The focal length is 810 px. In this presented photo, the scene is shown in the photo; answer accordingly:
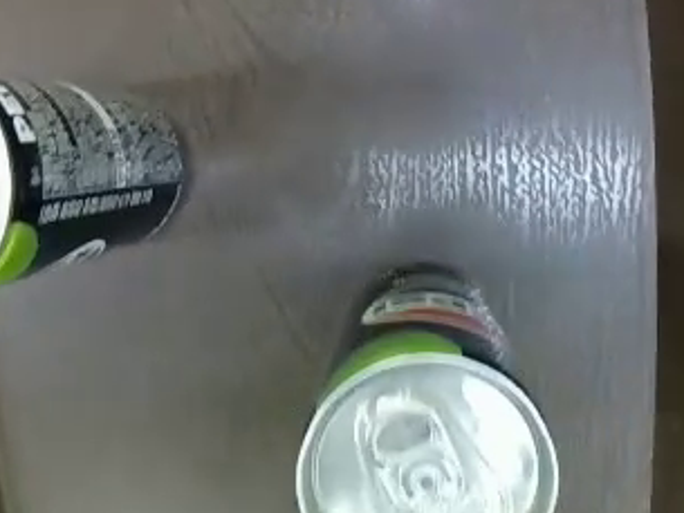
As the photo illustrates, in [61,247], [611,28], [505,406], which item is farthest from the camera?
[611,28]

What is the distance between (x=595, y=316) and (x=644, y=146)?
5.9cm

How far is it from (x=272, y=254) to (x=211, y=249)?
0.021 meters

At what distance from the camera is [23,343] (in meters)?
0.284

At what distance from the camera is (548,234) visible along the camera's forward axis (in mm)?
258

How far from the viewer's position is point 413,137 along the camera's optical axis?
258 millimetres

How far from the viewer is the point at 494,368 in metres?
0.148

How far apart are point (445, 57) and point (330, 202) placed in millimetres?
60

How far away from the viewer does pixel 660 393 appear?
0.261m

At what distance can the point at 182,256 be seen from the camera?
0.894ft

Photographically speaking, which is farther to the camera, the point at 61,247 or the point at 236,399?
the point at 236,399

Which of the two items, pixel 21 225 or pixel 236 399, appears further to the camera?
pixel 236 399

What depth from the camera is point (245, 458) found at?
0.281m

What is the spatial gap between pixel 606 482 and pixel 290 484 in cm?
11.4

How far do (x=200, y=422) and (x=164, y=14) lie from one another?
14.2cm

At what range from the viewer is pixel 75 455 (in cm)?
28.9

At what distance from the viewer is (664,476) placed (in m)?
0.264

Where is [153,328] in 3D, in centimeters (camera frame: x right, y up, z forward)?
(-6.6, -2.4, 27.7)

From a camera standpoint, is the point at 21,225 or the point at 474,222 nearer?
the point at 21,225

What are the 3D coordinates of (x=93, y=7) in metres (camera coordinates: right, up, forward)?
(-0.086, 0.087, 0.263)

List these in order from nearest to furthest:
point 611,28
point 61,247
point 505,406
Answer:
point 505,406
point 61,247
point 611,28

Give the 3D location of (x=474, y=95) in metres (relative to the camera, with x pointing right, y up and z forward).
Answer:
(0.042, 0.052, 0.254)

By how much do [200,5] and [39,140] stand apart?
11.1cm
